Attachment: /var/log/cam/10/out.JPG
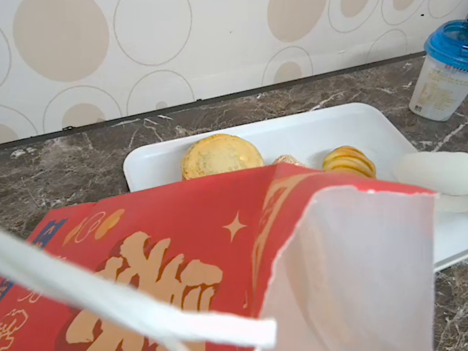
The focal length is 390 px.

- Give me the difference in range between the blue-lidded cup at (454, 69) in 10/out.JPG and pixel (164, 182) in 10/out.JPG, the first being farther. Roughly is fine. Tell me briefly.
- That's about 3 in.
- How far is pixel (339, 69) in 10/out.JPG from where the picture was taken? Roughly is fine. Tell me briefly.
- That's 29 in.
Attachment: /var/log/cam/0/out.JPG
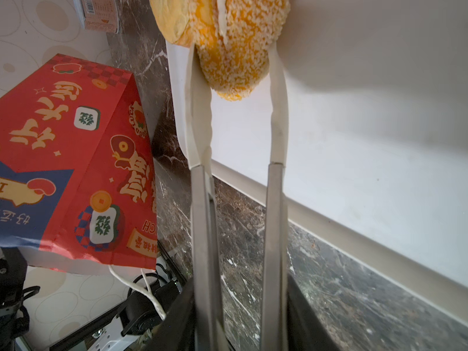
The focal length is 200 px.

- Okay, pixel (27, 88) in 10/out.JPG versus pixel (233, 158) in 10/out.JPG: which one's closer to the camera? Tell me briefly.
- Pixel (233, 158) in 10/out.JPG is closer to the camera.
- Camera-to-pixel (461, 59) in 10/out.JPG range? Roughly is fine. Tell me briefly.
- Close to 21 in.
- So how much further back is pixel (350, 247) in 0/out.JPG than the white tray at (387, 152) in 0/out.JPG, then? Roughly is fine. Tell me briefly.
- by 1 in
